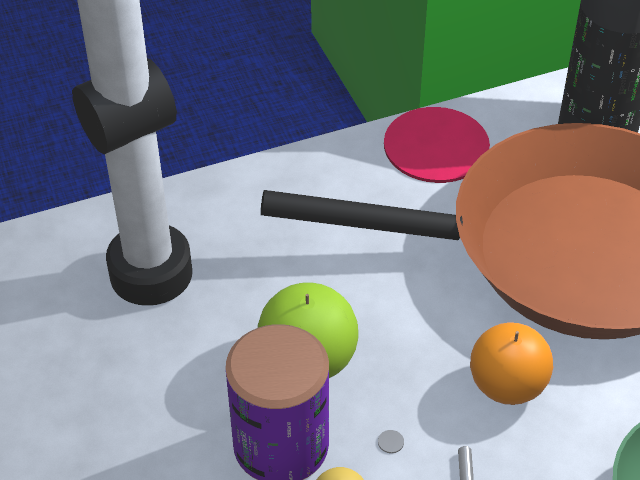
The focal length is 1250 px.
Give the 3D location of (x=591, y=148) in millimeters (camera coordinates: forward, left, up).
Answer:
(1154, -251, 85)

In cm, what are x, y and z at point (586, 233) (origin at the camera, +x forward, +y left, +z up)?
(111.4, -23.8, 0.6)

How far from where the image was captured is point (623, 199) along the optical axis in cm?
114.2

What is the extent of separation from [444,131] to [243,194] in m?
0.207

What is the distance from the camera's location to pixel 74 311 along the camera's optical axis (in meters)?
1.061

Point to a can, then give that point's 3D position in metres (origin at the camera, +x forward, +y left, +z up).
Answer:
[279, 402], at (0.867, 0.028, -0.113)

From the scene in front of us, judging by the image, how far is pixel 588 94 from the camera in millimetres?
1134

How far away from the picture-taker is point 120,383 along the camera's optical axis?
1011mm

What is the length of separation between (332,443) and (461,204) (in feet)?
0.814

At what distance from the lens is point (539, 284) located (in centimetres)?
107.4

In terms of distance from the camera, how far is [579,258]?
1.094m

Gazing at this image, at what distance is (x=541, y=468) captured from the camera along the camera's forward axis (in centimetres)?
95.7

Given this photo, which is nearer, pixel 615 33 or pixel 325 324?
pixel 325 324

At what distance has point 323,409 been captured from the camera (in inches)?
35.59

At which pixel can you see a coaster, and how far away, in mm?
(435, 144), 1191 mm

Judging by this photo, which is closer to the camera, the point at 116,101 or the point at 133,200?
the point at 116,101

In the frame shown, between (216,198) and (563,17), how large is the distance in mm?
1231

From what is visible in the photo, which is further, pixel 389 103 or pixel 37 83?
pixel 37 83

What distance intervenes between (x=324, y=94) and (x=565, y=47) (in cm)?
55.3
